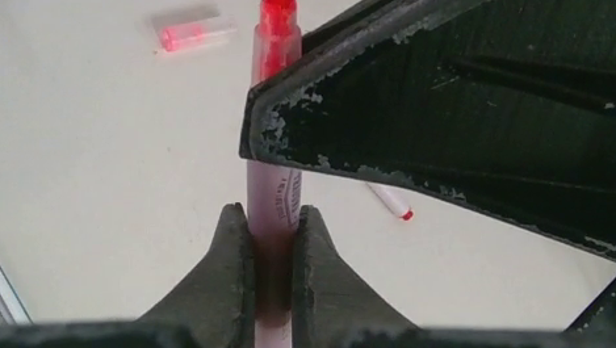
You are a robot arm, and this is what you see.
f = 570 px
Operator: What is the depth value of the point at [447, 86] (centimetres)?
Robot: It's roughly 9.0 cm from the lens.
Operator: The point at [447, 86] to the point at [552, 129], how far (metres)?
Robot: That's roughly 0.019 m.
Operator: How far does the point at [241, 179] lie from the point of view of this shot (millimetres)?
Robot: It's about 295 mm away.
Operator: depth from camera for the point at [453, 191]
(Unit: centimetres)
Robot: Around 9.8 cm.
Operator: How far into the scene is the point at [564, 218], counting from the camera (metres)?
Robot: Its depth is about 0.095 m.
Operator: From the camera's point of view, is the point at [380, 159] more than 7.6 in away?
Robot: no
